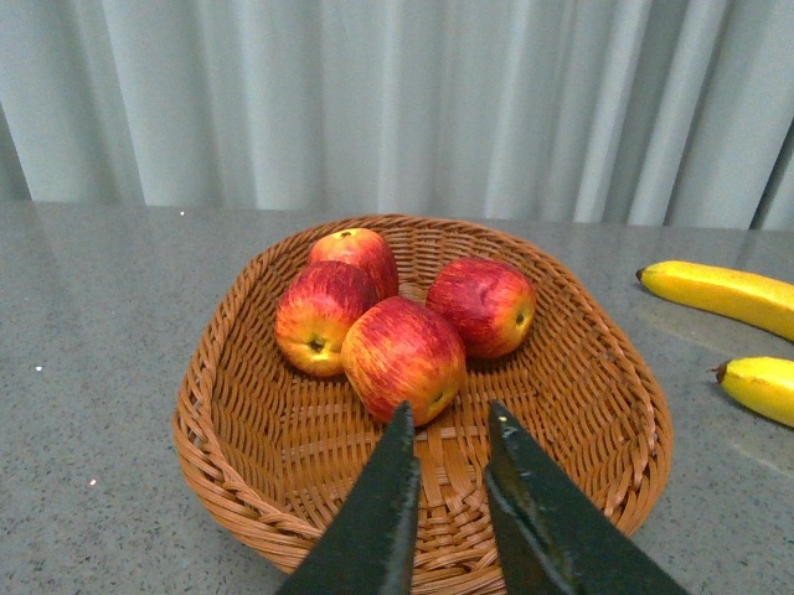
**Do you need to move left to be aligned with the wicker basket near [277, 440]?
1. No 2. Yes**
2. Yes

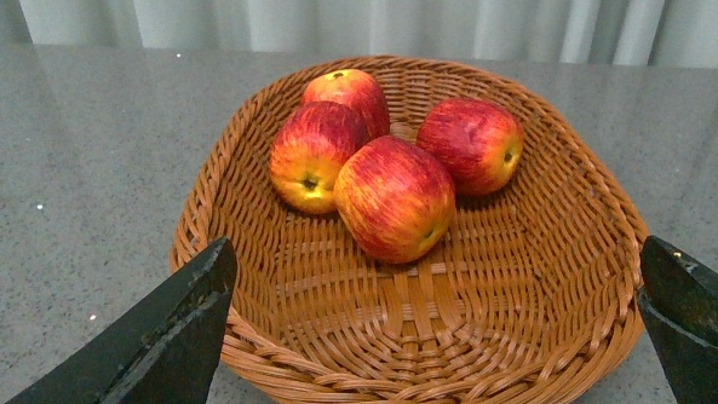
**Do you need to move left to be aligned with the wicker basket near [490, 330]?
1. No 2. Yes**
1. No

